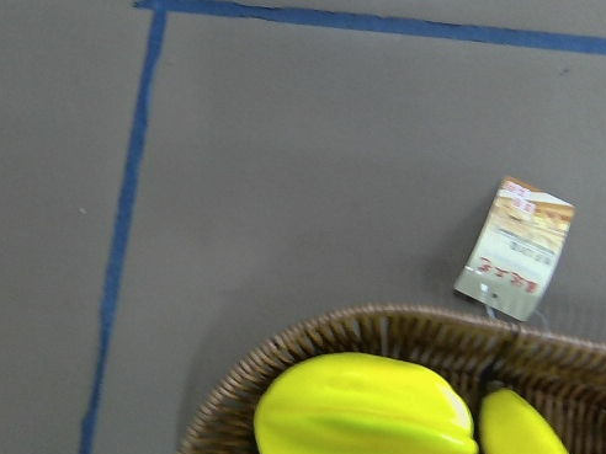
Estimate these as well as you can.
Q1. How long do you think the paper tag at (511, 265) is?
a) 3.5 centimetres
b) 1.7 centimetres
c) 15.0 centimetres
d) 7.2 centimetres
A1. d

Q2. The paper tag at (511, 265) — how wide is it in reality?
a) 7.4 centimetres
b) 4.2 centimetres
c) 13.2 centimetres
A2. b

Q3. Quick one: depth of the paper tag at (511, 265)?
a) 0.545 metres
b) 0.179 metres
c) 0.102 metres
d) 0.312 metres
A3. d

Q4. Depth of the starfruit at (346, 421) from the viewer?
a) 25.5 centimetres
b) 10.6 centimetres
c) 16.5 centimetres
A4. a

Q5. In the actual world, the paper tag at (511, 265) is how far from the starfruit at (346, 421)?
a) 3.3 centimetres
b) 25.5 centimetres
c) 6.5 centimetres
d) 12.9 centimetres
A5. d

